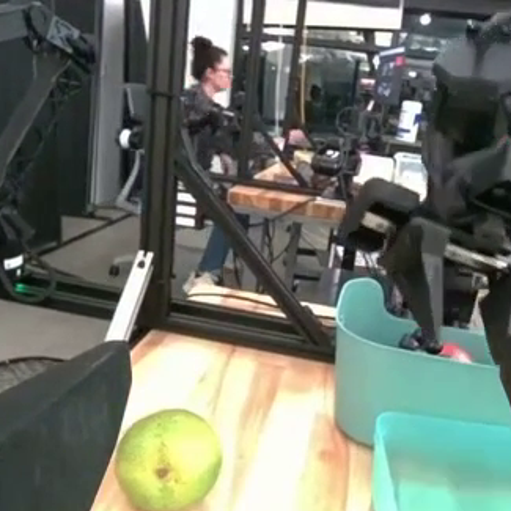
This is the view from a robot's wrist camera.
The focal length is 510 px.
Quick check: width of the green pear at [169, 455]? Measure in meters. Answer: 0.078 meters
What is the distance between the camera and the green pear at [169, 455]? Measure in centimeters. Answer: 37.2 centimeters
